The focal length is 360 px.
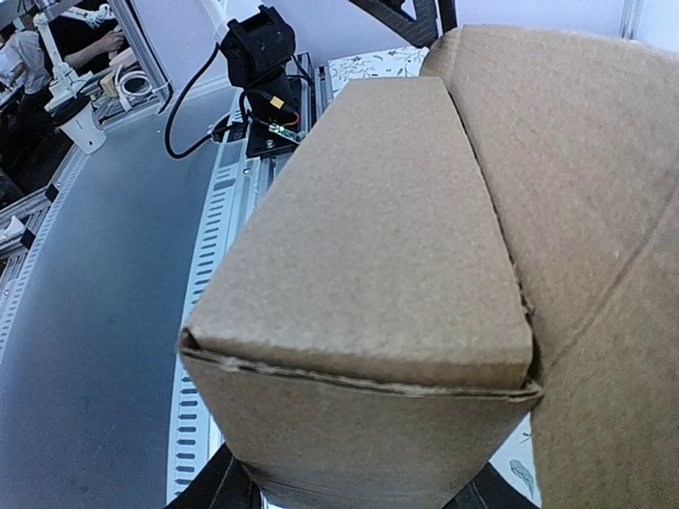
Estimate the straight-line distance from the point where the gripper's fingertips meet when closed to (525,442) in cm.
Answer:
18.1

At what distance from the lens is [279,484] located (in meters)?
0.063

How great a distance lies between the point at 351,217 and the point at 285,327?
0.026 metres

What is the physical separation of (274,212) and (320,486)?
57 millimetres

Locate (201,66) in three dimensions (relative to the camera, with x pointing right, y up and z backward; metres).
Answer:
(-0.274, 0.364, -0.608)

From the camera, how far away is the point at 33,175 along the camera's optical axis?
0.629 m

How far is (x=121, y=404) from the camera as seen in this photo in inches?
10.68

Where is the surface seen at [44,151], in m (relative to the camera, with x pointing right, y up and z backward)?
(-0.781, 0.266, -0.704)

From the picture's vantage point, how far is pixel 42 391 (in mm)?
291

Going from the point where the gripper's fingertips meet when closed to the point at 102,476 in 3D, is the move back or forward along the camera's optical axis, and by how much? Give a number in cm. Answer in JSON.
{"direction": "forward", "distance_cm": 13.6}

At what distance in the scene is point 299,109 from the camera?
18.68 inches

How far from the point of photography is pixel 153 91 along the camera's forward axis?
2.039ft

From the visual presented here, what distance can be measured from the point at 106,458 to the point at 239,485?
0.958 ft

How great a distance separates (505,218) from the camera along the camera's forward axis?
0.065 m

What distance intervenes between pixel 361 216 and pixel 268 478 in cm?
5.8

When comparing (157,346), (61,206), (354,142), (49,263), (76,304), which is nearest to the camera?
(354,142)

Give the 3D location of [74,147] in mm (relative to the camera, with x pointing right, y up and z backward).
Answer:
(-612, 240, -654)

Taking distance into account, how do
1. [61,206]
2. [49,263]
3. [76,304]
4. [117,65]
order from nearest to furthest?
[76,304], [49,263], [61,206], [117,65]

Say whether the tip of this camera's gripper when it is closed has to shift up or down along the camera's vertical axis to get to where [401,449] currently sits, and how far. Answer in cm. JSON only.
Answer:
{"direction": "up", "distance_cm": 2.2}

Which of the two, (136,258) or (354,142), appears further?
(136,258)

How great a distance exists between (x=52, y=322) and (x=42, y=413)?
12.0 cm

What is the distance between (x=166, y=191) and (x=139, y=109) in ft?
1.203

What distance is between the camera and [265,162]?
0.432 m

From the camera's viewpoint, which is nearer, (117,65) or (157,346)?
(157,346)

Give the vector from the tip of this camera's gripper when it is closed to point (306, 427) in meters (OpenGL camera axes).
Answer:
(-0.006, 0.027, 0.044)

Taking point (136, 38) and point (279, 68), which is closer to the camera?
point (279, 68)

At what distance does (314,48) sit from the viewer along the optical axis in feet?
2.011
